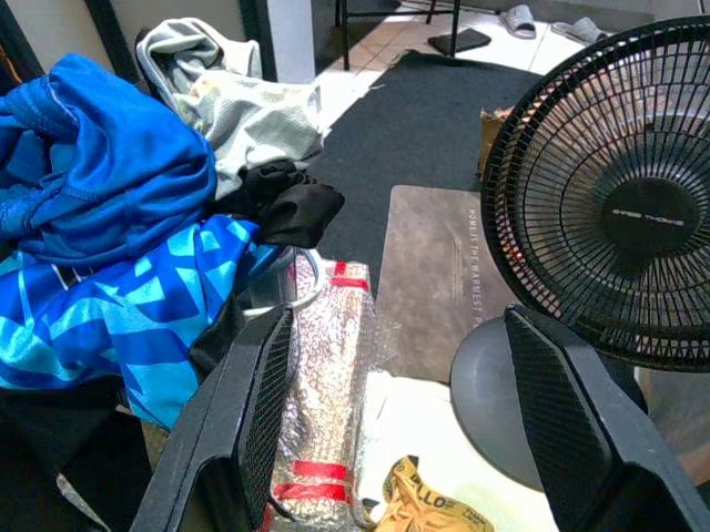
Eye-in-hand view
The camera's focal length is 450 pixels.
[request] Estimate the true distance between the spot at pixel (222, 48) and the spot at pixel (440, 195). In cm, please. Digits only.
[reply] 89.5
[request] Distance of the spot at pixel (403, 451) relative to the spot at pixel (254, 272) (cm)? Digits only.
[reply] 54.9
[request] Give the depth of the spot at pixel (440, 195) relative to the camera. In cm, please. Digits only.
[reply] 123.8
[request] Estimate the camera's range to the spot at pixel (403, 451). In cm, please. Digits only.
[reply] 76.9
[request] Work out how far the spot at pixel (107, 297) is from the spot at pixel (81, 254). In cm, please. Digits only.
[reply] 5.5
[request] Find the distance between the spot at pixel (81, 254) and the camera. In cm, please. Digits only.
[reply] 32.3
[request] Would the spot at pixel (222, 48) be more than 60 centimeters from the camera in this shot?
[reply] no
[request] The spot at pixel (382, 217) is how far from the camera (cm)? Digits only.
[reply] 117.2
